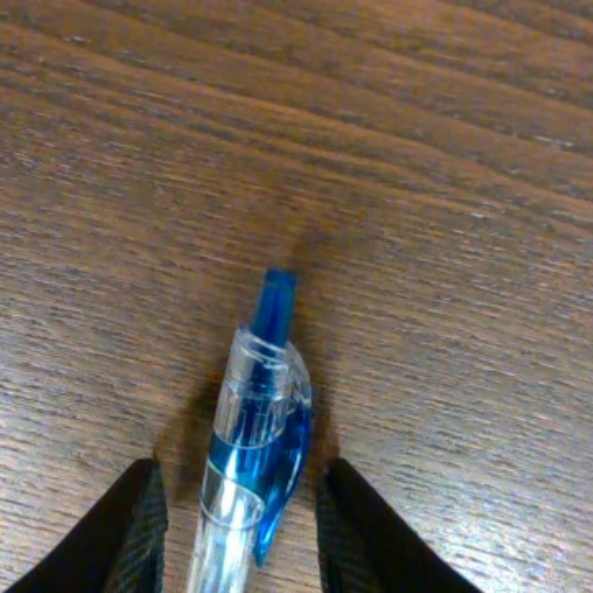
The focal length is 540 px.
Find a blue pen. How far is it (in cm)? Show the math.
Position in the image: (262, 417)
Endpoints: (214, 427), (308, 444)
Apparent size = √((308 - 214)² + (444 - 427)²) = 96 px
Physical size ≈ 1.6 cm
Depth = focal length · physical size / apparent size = 540 · 1.6 / 96 = 9.0 cm
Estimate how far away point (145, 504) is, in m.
0.077
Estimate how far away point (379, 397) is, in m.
0.093
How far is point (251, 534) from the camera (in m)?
0.092
